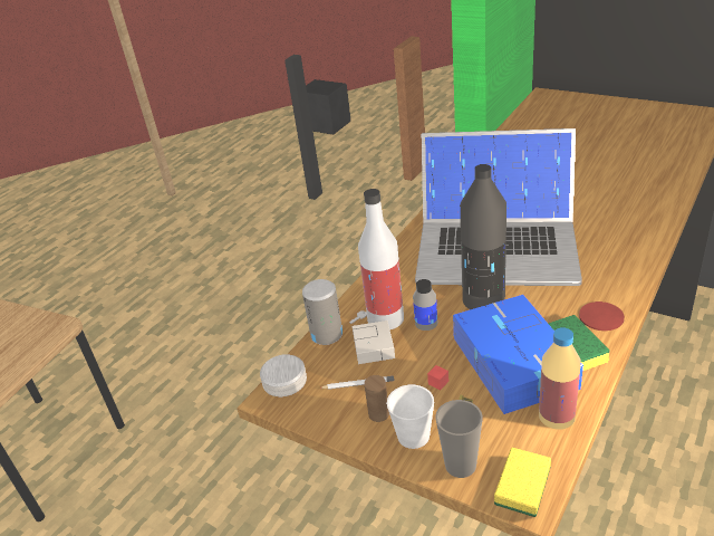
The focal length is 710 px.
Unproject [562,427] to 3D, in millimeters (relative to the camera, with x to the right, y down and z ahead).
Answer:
(345, 266, 1181)

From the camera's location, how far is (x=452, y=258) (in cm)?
159.1

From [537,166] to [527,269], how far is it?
268mm

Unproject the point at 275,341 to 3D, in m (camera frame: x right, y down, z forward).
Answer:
(-0.312, 0.278, 2.680)

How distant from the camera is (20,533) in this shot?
210.2cm

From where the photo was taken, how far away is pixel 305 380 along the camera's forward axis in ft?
4.366

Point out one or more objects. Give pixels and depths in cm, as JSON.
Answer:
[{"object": "bottle", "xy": [483, 241], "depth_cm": 134.4}, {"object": "laptop", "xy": [528, 193], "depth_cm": 165.9}]

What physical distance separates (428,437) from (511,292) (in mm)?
433

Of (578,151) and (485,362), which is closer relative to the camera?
(485,362)

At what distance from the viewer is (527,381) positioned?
3.928 ft

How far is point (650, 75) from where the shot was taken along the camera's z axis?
2.121 metres

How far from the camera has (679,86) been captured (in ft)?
6.874

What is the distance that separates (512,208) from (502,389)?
60.4cm

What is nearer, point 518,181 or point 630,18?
point 518,181

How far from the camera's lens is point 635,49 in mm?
2104

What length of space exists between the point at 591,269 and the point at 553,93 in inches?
37.77

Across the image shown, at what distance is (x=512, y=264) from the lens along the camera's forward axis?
5.085ft

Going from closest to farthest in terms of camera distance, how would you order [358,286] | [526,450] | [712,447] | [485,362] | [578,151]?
[526,450] → [485,362] → [358,286] → [578,151] → [712,447]
